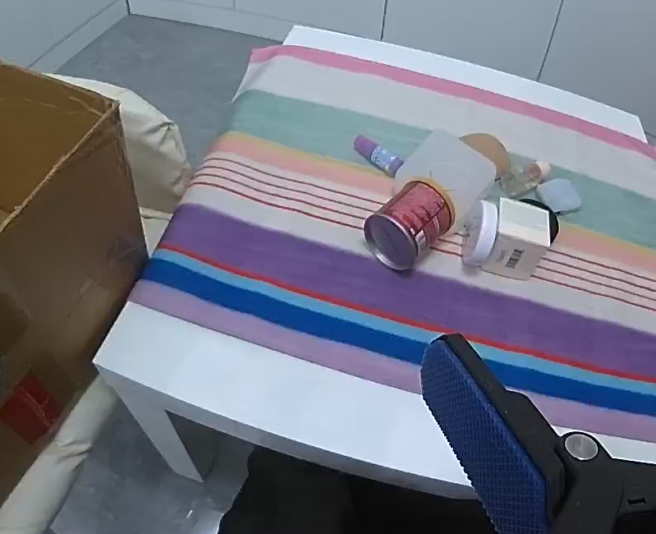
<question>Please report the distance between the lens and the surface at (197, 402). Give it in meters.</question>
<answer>0.352</answer>
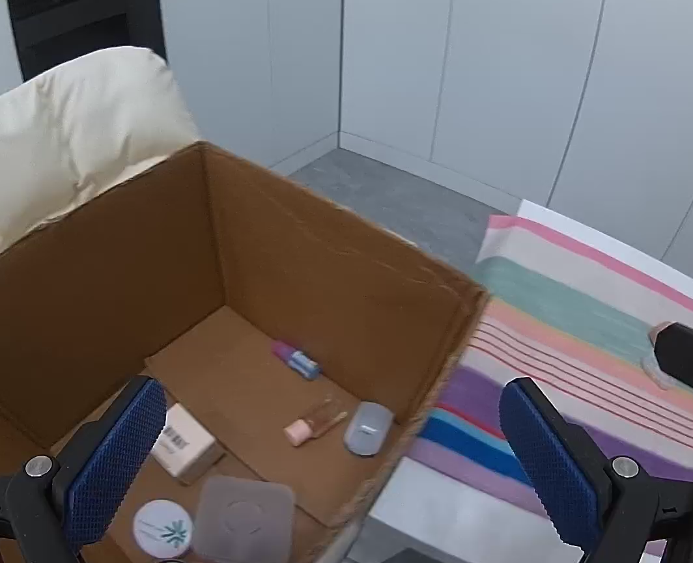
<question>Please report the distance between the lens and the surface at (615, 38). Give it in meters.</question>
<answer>0.776</answer>
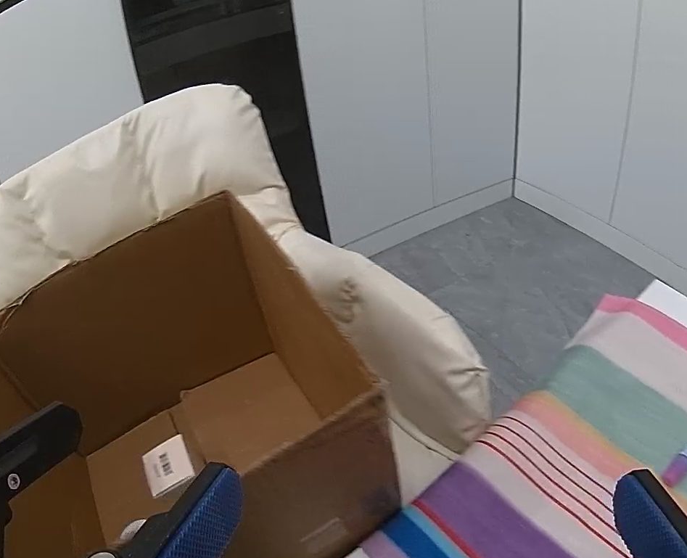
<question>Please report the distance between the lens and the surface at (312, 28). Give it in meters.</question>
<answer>0.960</answer>
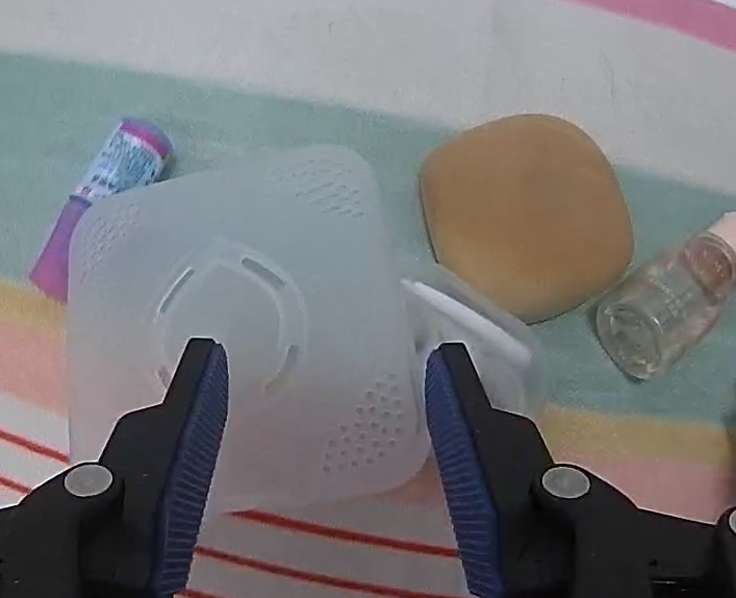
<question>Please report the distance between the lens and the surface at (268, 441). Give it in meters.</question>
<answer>0.128</answer>
